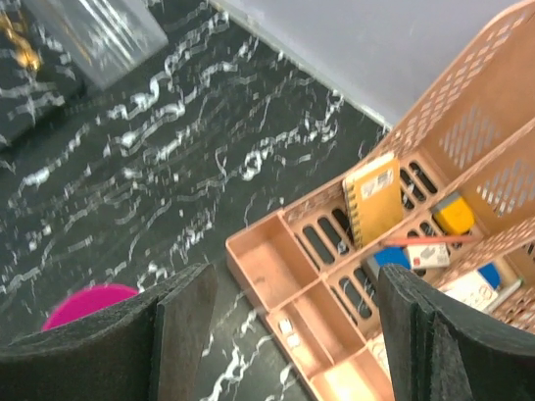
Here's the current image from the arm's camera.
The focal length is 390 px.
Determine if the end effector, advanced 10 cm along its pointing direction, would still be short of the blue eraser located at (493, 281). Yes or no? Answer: Yes.
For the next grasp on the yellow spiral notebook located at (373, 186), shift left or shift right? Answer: right
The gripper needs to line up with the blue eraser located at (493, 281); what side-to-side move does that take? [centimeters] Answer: 24.0 to the right
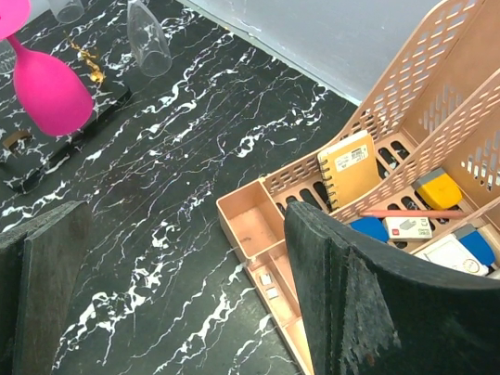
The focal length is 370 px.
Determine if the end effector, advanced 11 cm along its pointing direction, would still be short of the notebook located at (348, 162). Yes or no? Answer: Yes.
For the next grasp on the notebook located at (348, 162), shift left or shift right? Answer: right
